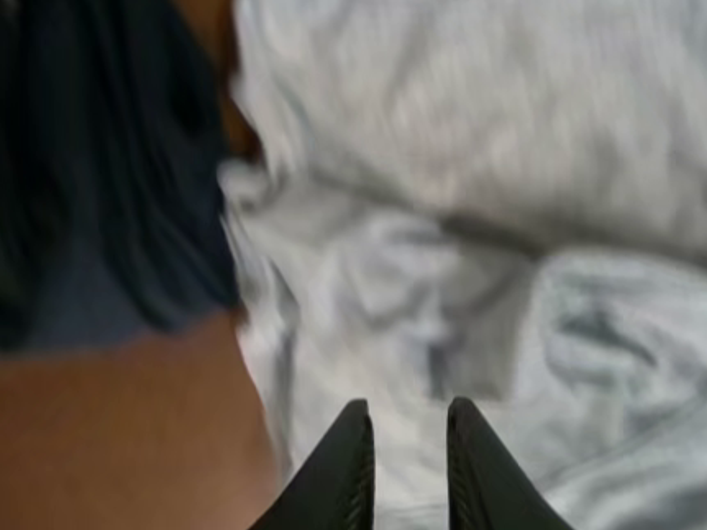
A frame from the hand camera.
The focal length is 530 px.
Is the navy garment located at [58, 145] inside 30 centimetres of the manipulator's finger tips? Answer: yes
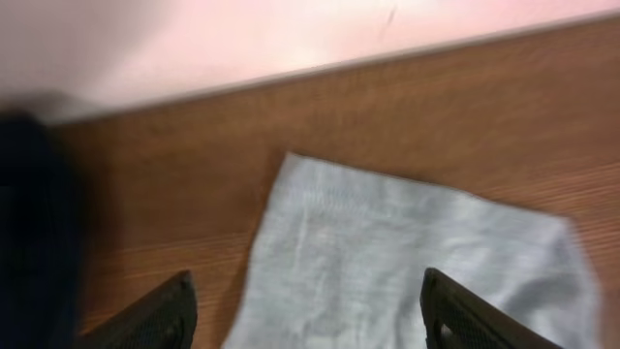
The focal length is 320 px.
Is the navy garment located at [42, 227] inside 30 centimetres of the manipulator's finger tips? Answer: yes
